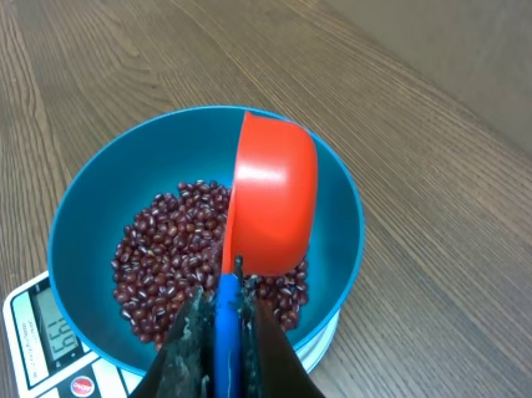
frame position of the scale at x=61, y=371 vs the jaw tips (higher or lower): lower
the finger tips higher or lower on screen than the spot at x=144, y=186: lower
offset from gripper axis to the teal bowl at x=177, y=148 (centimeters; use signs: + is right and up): (-4.4, -3.1)
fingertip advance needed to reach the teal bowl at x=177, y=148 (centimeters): 19.1
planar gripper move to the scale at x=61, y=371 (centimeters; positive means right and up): (-11.2, -14.7)
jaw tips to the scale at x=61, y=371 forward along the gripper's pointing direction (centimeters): 10.4
